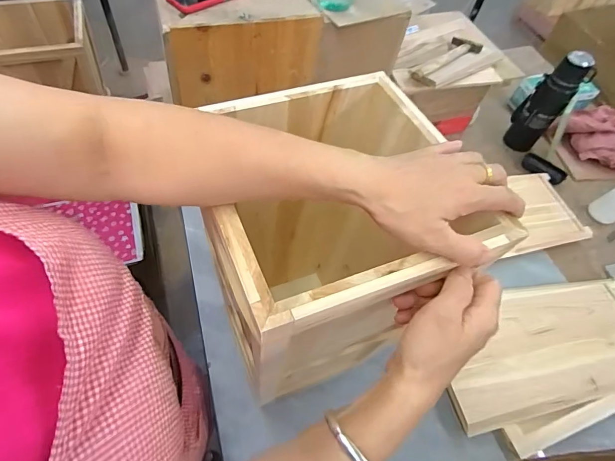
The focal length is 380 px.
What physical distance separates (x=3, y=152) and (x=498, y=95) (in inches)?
51.79

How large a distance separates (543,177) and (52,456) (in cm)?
115.7

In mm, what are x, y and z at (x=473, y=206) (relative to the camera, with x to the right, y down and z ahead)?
(137, -20, 334)

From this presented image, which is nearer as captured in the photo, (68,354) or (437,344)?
(68,354)

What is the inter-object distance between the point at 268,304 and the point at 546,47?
165.5 centimetres

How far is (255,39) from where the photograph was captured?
27.88 inches

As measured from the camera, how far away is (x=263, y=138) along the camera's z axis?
0.307 meters

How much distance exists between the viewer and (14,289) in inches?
8.06

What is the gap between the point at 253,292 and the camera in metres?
0.293

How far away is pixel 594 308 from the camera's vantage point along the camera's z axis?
81.6 cm

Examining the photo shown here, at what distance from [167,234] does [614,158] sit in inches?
57.26

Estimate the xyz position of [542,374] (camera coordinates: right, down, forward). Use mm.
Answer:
(417, 259, 729)

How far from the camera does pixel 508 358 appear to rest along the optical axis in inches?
29.33

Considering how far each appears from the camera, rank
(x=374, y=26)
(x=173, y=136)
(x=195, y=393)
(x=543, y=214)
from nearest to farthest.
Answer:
1. (x=173, y=136)
2. (x=195, y=393)
3. (x=374, y=26)
4. (x=543, y=214)

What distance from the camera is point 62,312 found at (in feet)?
0.677

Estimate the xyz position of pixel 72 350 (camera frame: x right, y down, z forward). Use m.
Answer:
(-0.133, 0.068, 0.206)

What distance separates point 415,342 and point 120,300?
0.756 feet

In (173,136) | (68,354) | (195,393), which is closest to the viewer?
(68,354)

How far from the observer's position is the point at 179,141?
0.954 feet

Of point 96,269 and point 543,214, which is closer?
point 96,269

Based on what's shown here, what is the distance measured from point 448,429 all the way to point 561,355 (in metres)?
0.264

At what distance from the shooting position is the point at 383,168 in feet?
1.057

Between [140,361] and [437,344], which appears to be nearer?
[140,361]
